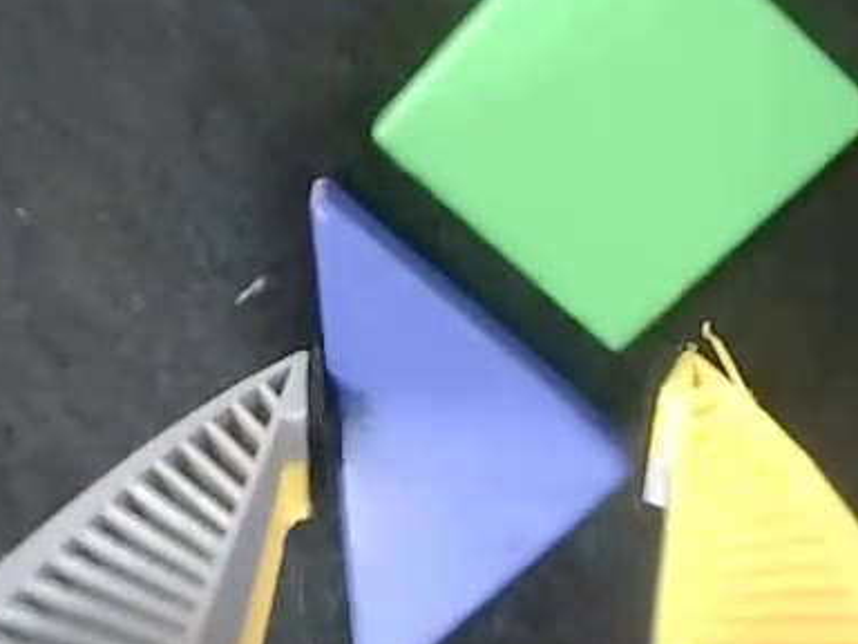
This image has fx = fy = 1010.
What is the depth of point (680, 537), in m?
0.094
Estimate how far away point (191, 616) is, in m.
0.086
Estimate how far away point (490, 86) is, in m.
0.097
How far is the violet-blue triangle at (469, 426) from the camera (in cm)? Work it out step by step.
True size ~ 2.7 cm
Edges: (343, 439), (592, 414)
Apparent size = sqrt((592 - 343)**2 + (439 - 414)**2) = 250 px
Depth = focal length * true size / apparent size = 1010 * 2.7 / 250 = 10.9 cm
